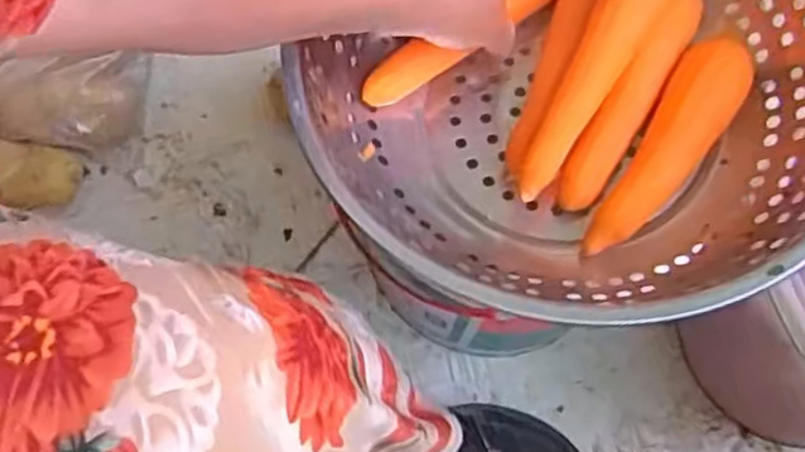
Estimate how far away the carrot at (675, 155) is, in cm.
51.0
